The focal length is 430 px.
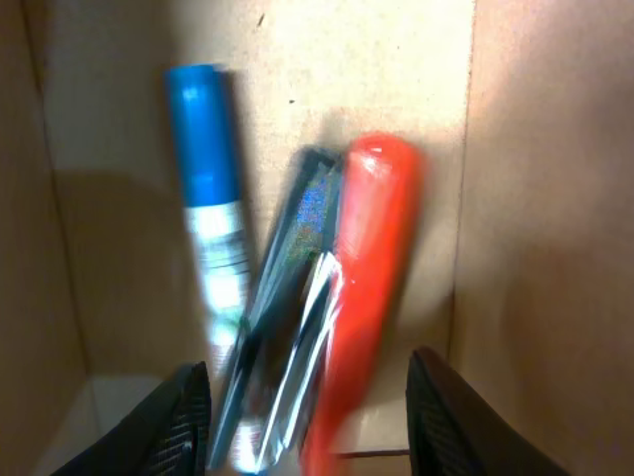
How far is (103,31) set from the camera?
0.383 feet

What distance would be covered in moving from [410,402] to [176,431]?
0.047 m

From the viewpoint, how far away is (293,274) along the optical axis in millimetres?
129

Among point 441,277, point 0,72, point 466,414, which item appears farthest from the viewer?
point 441,277

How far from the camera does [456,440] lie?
2.59 inches

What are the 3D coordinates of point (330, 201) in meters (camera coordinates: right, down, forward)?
(0.004, -0.010, 0.124)

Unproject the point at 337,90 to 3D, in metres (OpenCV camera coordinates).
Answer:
(0.006, -0.044, 0.128)

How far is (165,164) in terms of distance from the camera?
0.129 meters

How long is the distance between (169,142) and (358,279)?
70 mm

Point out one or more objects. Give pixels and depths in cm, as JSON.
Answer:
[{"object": "blue marker", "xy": [205, 185], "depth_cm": 12.1}, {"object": "red pen", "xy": [374, 238], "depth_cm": 12.5}, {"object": "box floor", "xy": [352, 79], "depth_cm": 12.8}]

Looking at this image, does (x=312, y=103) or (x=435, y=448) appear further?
(x=312, y=103)

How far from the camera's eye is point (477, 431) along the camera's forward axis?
0.209ft

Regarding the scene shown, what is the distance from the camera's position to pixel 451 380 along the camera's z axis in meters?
0.081

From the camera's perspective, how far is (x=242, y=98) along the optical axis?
0.126 meters

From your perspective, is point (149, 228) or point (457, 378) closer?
point (457, 378)

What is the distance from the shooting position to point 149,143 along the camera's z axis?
12.6cm

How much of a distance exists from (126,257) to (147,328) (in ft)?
0.085

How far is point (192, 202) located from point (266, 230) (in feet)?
0.083
